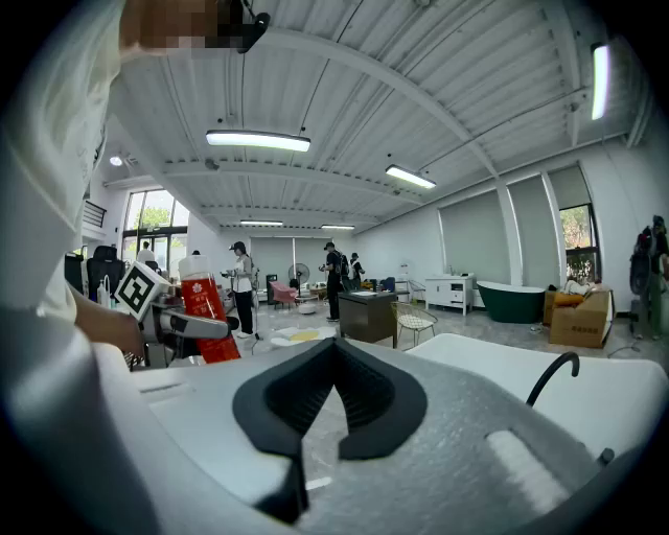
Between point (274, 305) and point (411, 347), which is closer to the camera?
point (411, 347)

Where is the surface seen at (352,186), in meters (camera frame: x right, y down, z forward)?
(0.299, -1.414, 2.633)

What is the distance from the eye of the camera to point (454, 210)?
302.7 centimetres

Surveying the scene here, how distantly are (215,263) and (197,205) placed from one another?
2.200 metres

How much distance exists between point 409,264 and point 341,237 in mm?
2417

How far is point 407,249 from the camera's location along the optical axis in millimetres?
4211

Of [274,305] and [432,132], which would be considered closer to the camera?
[432,132]

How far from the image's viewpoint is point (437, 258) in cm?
342.5

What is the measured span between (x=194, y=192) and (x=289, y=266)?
11.568ft

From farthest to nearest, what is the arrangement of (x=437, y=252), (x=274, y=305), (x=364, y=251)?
(x=364, y=251) > (x=274, y=305) > (x=437, y=252)

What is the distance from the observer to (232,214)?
137.84 inches

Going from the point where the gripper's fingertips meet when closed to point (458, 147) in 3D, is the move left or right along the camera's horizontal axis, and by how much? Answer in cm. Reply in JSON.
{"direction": "right", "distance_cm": 162.7}

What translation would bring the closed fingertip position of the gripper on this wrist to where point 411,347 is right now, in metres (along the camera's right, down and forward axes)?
(0.974, 0.996, 1.683)

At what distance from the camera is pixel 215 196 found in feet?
9.342

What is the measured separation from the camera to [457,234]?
118.64 inches

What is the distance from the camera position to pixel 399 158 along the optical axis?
211.9cm

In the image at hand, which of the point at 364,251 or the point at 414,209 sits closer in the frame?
the point at 414,209

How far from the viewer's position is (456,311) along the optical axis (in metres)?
2.740

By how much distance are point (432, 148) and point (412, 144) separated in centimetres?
34.9

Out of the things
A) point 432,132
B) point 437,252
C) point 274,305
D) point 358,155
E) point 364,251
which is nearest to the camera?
point 432,132

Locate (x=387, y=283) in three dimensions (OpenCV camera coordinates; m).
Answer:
(1.282, 0.446, 3.832)

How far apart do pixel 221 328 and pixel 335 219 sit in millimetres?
4600

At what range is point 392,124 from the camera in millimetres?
1480

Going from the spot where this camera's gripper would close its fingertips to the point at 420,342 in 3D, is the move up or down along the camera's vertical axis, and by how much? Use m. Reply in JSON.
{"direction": "down", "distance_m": 0.992}

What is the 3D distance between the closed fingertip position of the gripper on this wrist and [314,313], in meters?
3.833

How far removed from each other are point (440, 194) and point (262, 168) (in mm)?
3587

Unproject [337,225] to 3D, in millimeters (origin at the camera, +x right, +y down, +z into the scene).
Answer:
(35, -1268, 4826)
